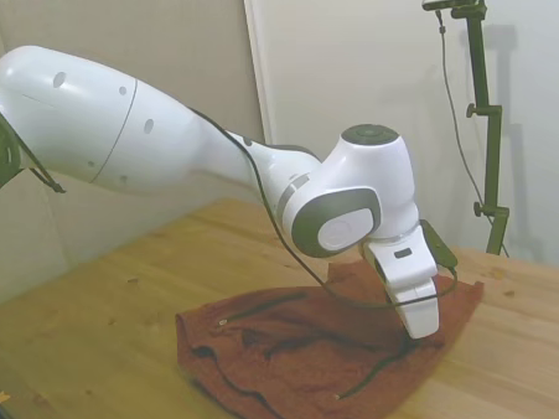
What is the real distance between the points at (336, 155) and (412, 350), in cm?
33.2
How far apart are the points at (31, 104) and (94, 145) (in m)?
0.06
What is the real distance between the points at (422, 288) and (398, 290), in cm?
2.8
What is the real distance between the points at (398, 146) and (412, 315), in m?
0.20
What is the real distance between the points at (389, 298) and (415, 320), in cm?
15.0
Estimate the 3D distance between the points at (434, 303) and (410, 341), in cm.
13.3
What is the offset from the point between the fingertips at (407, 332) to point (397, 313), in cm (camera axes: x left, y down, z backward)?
1.1, -2.4, -1.8
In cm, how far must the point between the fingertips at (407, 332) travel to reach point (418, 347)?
3.6
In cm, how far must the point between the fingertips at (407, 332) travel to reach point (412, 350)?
3.6
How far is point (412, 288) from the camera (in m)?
0.59
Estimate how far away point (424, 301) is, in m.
0.58
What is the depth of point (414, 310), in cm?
58.3
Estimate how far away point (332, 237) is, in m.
0.55
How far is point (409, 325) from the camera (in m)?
0.59
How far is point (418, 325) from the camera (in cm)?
59.0
